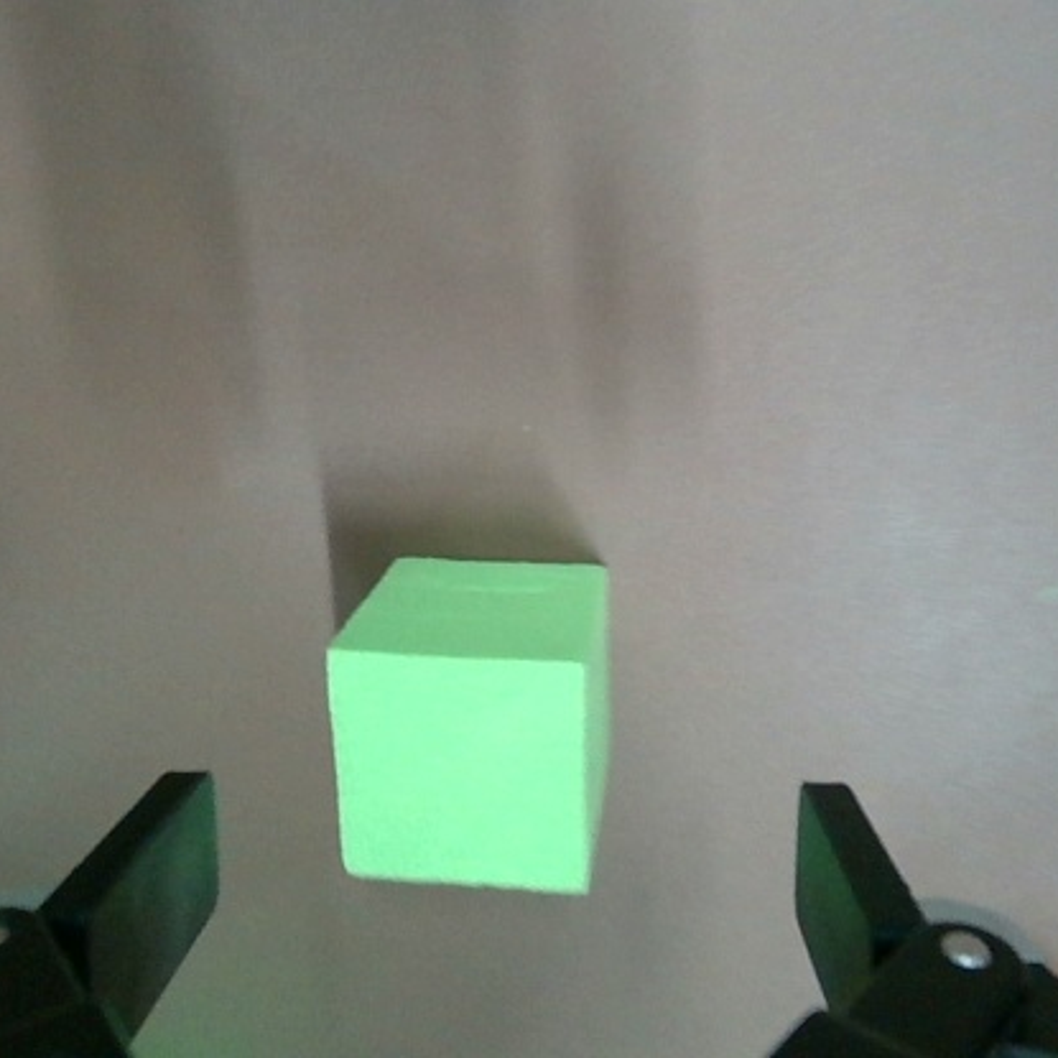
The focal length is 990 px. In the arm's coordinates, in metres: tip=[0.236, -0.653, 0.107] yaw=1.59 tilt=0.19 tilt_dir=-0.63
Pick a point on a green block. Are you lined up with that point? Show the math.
Green block: at (467, 722)
Spot straight below the gripper: (547, 699)
Gap right in the image ≈ -0.017 m
Gap up in the image ≈ -0.006 m
Image right, in the arm's axes = (cos(yaw), sin(yaw)) = (cos(1.59), sin(1.59)) = (-0.019, 1.000)
Image up, in the arm's axes = (-sin(yaw), cos(yaw)) = (-1.000, -0.019)
Move = gap right × image right + gap up × image up = -0.017 × (-0.019, 1.000) + (-0.006) × (-1.000, -0.019) = (0.006, -0.017) m
Target = tip + move = (0.236, -0.653) + (0.006, -0.017) = (0.242, -0.670) m
Distance to move = √(0.006² + (-0.017)²) = 0.018 m
Lined up (within 0.02 m)? 0.018 < 0.02, so yes
